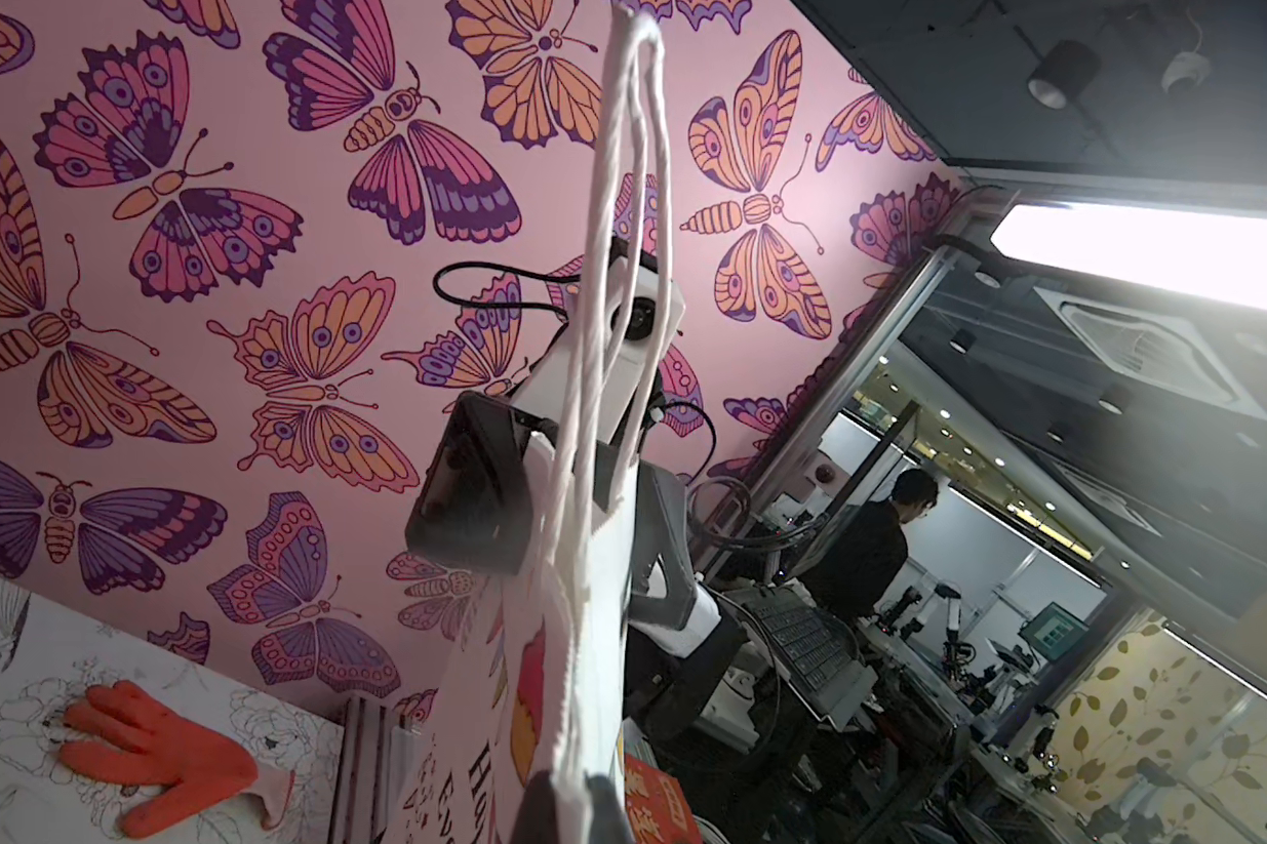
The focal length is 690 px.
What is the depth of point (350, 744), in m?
0.810
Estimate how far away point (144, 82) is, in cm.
63.2
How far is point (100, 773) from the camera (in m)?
0.609
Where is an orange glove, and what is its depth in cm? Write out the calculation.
Position in the image: (165, 749)
Endpoints: (92, 686), (203, 811)
Span in pixels = √((203 - 92)² + (811 - 686)²) = 167 px
Real span ≈ 15.0 cm
Depth = focal length · real span / span in pixels = 690 · 15.0 / 167 = 62.0 cm
